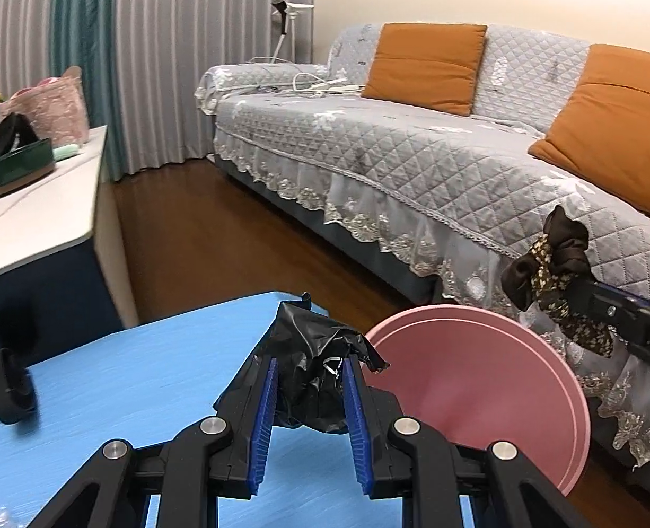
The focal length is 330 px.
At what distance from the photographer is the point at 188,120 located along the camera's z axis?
178.3cm

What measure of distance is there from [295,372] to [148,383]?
15.0cm

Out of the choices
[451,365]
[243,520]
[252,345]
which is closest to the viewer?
[243,520]

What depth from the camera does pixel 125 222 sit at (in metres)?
1.152

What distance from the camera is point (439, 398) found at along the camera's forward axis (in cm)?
38.9

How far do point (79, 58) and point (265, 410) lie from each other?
2085mm

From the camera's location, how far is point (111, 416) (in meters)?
0.171

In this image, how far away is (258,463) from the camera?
0.069m

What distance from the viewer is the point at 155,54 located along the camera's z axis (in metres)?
1.442

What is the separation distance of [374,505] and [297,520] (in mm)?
43

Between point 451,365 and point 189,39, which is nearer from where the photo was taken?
point 451,365

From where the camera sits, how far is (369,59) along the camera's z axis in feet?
4.512

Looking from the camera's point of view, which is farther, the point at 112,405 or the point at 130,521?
the point at 112,405

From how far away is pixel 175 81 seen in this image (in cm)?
160.1

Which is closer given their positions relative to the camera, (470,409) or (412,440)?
(412,440)

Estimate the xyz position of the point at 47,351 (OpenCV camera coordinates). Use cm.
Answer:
(-23.2, 7.0, 19.3)

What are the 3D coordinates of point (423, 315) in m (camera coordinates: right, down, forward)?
(0.108, 0.055, 0.342)

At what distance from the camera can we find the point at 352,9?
1.510m

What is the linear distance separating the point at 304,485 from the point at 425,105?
4.025ft

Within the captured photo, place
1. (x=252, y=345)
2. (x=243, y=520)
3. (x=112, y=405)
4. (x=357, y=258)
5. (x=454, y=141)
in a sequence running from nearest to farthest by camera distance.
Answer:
1. (x=243, y=520)
2. (x=112, y=405)
3. (x=252, y=345)
4. (x=454, y=141)
5. (x=357, y=258)

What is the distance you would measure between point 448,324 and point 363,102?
100.6cm

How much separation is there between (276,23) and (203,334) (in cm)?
220.8

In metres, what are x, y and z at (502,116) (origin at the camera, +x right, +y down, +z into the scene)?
(0.626, -0.525, 0.941)
